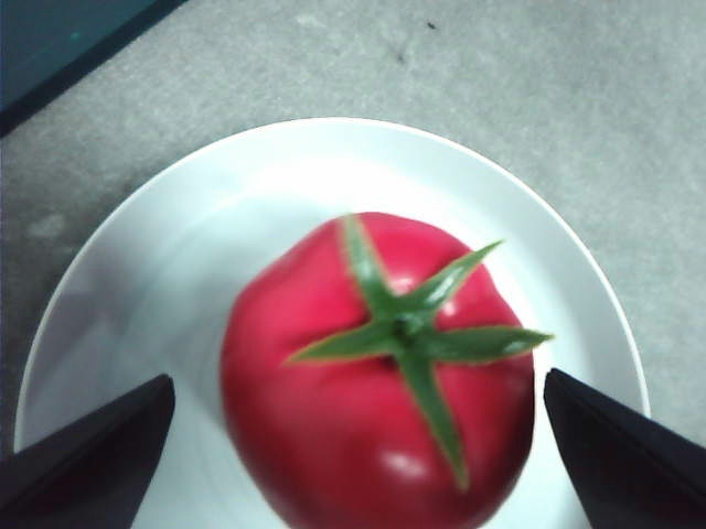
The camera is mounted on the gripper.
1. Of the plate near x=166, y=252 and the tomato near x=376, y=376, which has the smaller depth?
The tomato.
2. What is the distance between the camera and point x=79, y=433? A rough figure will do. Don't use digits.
Ninety-three millimetres.
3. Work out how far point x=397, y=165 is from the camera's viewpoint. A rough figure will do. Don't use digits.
One hundred eighty-five millimetres.
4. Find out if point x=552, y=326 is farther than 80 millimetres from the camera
Yes.
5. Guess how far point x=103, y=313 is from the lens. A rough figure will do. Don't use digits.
One hundred fifty-one millimetres.
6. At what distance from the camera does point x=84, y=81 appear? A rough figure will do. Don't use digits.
One hundred eighty-one millimetres.
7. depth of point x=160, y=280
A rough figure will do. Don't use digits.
One hundred sixty-one millimetres.
